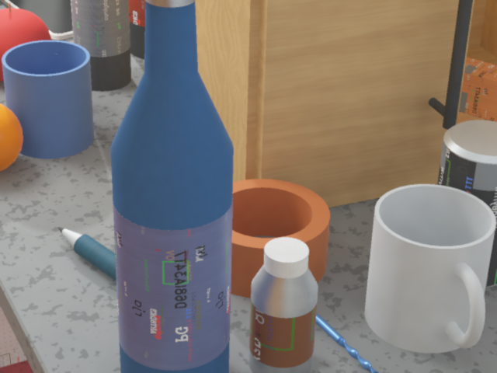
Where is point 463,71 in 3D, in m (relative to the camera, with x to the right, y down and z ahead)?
(0.187, -0.100, 0.946)

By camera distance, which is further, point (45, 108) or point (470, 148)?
point (45, 108)

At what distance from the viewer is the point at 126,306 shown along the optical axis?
70.6 cm

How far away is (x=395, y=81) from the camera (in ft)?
3.030

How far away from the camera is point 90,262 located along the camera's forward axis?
0.877 m

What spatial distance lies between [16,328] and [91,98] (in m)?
0.283

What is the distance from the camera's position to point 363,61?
2.955 feet

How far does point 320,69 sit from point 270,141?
7.2cm

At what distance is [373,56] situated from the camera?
902 mm

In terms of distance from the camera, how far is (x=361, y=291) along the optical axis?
0.864 meters

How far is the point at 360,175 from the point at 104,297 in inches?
10.13

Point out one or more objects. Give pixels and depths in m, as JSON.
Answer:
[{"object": "mug", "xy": [427, 276], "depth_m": 0.765}]

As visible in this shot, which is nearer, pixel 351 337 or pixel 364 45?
pixel 351 337

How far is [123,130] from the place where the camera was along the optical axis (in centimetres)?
65.4

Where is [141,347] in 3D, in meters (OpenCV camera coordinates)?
(-0.070, 0.105, 0.713)

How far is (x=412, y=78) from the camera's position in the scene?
92.9cm

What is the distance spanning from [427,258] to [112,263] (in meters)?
0.253

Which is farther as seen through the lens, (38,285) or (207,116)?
(38,285)
